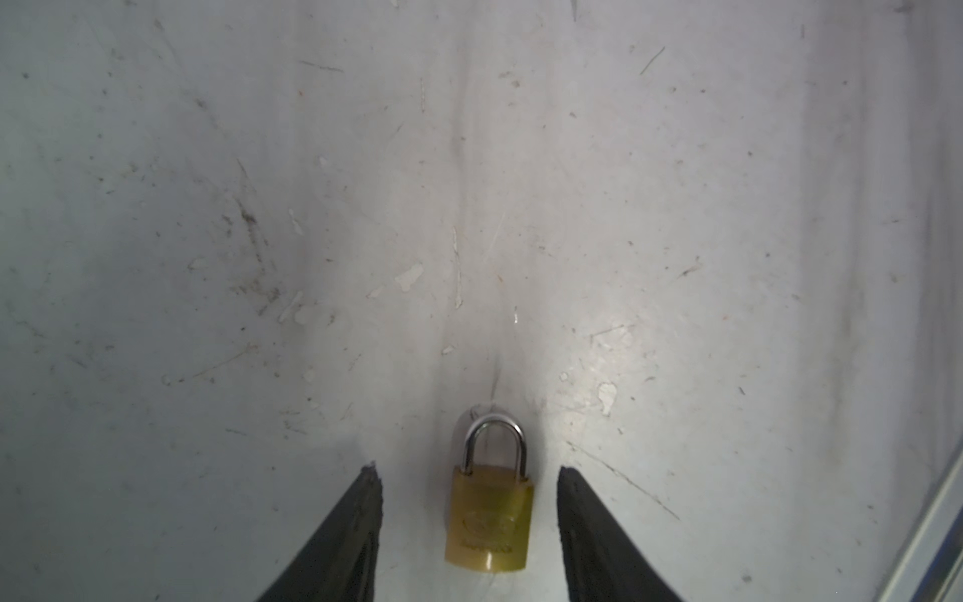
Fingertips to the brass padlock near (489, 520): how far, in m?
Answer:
About 0.013m straight-line.
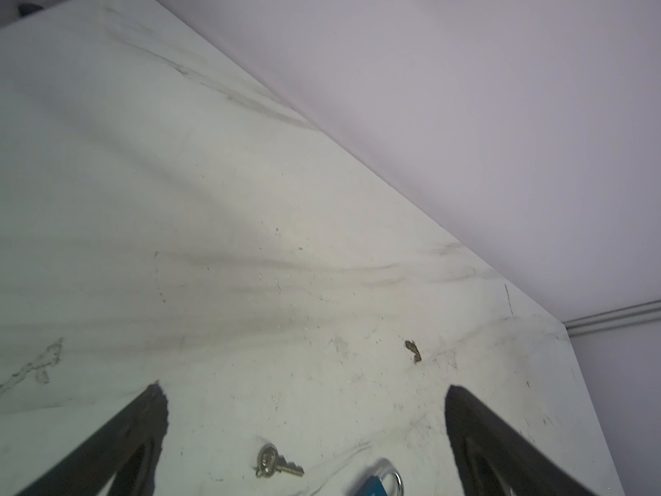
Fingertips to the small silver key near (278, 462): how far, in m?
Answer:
About 0.176m straight-line.
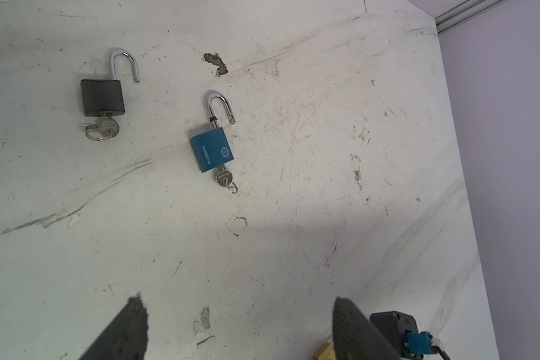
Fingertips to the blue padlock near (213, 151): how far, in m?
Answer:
About 0.213m straight-line.
